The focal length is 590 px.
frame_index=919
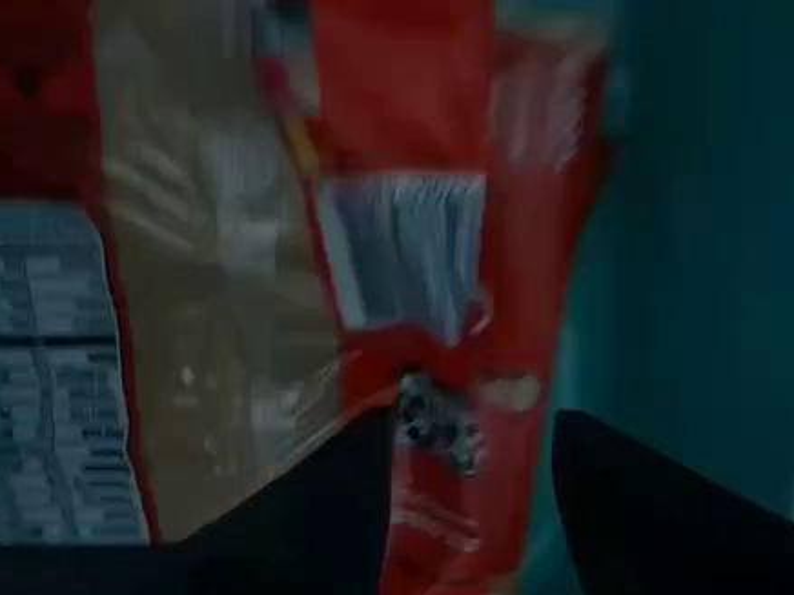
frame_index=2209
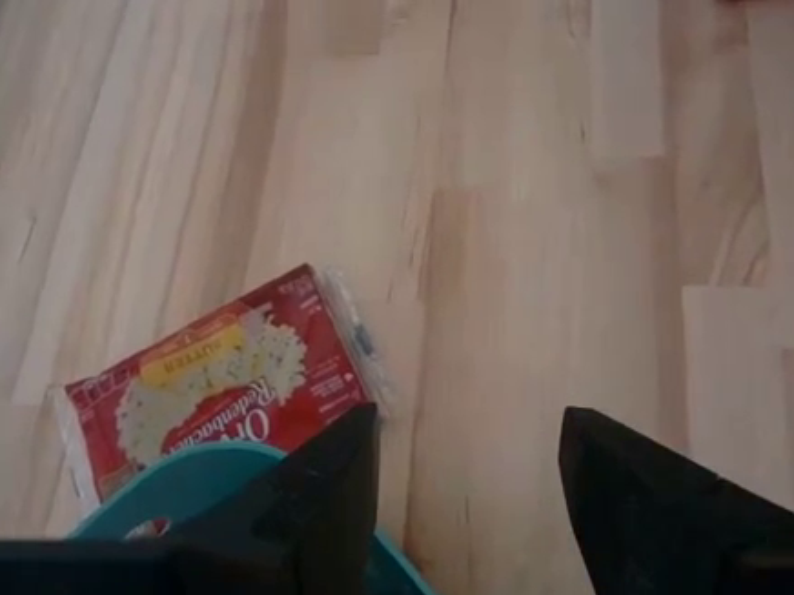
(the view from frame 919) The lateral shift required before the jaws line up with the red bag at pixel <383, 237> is two centimetres left.
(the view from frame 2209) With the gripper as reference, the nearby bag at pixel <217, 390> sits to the left.
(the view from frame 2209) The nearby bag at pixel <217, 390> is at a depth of thirty-two centimetres.
